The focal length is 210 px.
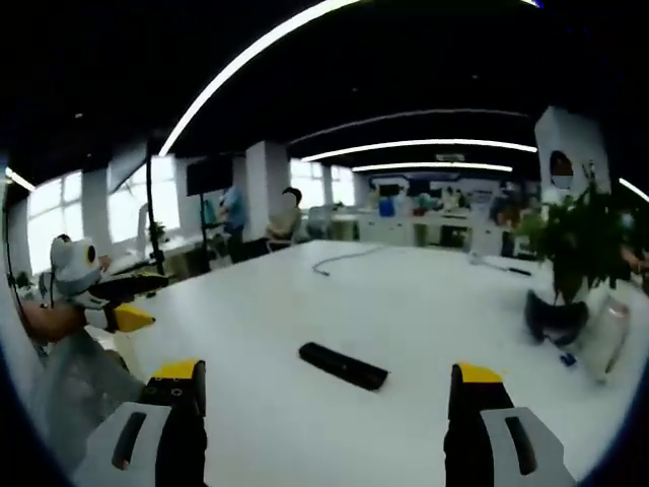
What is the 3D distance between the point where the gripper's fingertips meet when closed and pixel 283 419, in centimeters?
18.0

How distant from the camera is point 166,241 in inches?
87.77

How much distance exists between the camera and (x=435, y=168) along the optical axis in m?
4.428

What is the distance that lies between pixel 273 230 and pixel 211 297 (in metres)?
1.806

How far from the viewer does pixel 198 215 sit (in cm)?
331.9

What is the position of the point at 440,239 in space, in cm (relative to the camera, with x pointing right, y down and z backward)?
(230.6, -40.1, -384.3)

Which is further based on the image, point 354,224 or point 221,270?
point 354,224

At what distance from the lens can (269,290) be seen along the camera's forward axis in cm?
63.0

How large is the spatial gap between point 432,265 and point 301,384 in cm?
68.0

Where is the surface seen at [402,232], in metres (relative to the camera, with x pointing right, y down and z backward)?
(0.972, -0.344, -2.585)

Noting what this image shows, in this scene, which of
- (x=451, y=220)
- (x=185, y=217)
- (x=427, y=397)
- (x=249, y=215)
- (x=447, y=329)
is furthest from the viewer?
(x=249, y=215)

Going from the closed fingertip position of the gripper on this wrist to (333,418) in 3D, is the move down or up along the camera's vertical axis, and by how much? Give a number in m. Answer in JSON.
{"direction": "down", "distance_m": 0.141}

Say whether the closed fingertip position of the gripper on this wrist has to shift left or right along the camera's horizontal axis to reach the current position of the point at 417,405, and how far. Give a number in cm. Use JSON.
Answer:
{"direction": "right", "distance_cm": 10.9}

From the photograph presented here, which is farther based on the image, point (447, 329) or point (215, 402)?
point (447, 329)

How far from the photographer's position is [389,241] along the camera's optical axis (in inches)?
105.80

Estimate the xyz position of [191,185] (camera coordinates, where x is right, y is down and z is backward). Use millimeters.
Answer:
(-1294, -722, -1683)

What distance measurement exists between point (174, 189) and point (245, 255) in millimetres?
2277

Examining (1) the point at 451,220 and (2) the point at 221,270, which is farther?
(1) the point at 451,220

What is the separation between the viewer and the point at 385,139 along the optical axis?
4071mm

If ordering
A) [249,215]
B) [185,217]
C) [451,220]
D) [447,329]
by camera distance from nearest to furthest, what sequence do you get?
[447,329] → [451,220] → [185,217] → [249,215]

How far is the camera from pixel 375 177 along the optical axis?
203.57 inches

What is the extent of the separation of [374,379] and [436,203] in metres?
4.524

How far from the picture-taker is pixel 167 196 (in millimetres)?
2880

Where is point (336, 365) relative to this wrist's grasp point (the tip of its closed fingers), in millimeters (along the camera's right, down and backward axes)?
(5, 103, -165)

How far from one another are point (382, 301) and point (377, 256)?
0.450 meters

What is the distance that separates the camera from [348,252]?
1.039 meters

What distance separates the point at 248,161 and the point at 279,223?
2.413 m
